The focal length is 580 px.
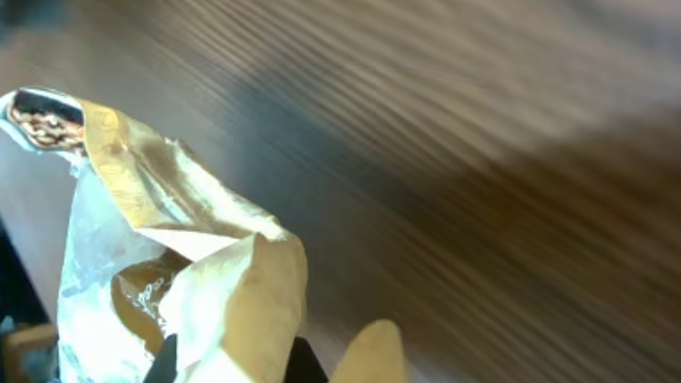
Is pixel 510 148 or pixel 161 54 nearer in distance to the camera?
pixel 510 148

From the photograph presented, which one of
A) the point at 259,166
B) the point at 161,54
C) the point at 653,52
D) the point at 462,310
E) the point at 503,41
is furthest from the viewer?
the point at 161,54

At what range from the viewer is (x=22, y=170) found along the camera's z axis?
21.04 inches

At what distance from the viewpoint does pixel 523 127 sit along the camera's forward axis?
151mm

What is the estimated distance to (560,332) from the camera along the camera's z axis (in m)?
0.154

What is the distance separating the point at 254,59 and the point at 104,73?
162 mm

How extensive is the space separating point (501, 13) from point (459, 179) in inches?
1.80

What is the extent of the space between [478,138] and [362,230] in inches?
2.18

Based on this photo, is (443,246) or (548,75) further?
(443,246)

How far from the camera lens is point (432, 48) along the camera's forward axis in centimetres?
16.6

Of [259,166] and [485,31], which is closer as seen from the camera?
[485,31]

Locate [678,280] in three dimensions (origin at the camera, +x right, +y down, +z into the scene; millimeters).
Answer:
(70, 18, 133)

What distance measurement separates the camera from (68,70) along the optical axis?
0.391m

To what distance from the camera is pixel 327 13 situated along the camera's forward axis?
0.194m

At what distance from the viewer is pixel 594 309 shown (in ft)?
0.480

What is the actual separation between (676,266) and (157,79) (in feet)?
0.786

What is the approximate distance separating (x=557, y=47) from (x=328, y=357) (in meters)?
0.138

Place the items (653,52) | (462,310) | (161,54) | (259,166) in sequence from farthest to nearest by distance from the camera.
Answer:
(161,54) > (259,166) > (462,310) > (653,52)

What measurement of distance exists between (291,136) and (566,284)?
0.108 meters

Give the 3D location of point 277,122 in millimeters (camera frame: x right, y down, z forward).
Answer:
(-25, -27, 223)

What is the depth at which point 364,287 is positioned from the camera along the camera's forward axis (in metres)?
0.202

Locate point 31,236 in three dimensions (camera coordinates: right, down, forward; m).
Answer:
(-0.310, 0.046, 0.545)

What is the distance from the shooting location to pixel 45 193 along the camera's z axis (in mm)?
485
